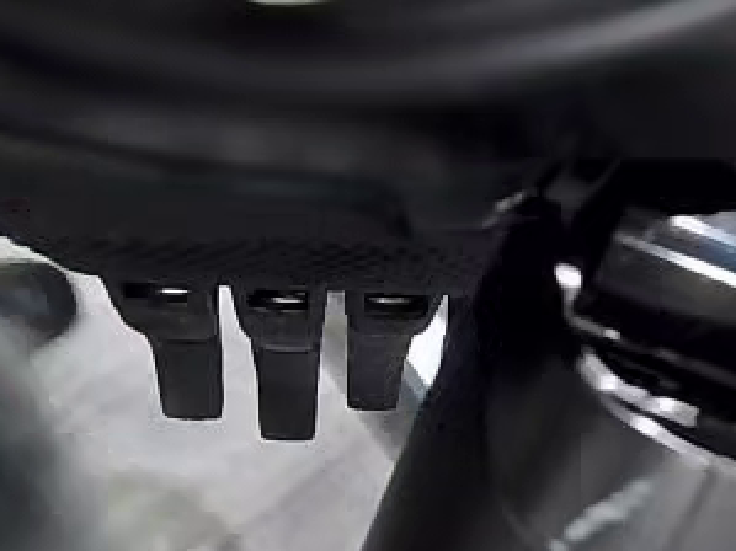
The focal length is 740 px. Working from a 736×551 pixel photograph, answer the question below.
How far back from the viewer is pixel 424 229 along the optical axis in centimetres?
7.2

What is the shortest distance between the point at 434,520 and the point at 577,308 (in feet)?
0.083

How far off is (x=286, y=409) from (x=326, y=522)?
1.785 ft

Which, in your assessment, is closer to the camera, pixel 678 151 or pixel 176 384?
pixel 678 151

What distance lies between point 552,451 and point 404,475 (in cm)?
2.2

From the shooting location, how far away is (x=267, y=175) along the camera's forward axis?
0.209 ft

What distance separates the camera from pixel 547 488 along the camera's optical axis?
0.209ft

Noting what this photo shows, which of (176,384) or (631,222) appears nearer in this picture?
(631,222)

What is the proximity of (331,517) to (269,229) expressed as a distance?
63.8cm

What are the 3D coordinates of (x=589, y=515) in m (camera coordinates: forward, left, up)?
(0.062, -0.019, -0.021)

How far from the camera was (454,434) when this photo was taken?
2.84 inches

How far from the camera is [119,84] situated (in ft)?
0.186

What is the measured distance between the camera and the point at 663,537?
60 mm

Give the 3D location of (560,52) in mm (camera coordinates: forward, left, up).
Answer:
(55, -13, 15)

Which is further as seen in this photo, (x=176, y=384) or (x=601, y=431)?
(x=176, y=384)

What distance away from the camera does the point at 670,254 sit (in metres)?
0.067

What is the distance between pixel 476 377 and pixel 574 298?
0.038 ft

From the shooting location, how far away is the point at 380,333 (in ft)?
0.418

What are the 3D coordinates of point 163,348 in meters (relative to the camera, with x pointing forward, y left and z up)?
(0.144, 0.039, -0.014)

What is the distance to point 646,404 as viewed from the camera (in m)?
0.062
